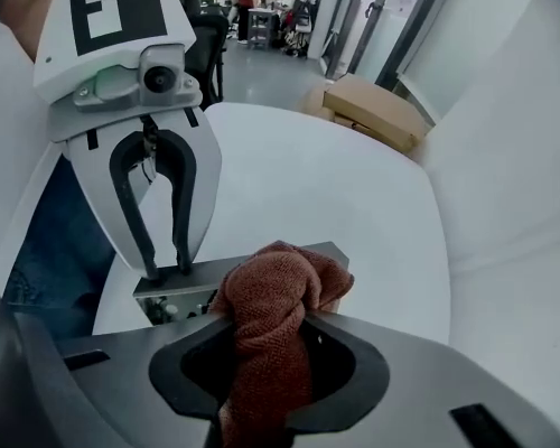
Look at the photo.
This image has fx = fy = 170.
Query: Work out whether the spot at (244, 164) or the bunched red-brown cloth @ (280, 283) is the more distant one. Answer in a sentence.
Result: Of the pair the spot at (244, 164) and the bunched red-brown cloth @ (280, 283), the one farther out is the spot at (244, 164).
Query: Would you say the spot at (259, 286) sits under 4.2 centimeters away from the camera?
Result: no
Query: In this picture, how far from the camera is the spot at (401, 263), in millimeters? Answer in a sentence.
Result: Along the camera's viewing axis, the spot at (401, 263) is 262 millimeters out.
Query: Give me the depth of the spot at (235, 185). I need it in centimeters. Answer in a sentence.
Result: Looking through the camera, the spot at (235, 185) is about 26.0 centimeters away.
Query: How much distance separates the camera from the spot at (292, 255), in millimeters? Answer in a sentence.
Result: In camera coordinates, the spot at (292, 255) has a depth of 101 millimeters.
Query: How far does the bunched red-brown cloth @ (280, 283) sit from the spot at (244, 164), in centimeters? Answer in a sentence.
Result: A straight line from the spot at (244, 164) to the bunched red-brown cloth @ (280, 283) would be 24.1 centimeters long.
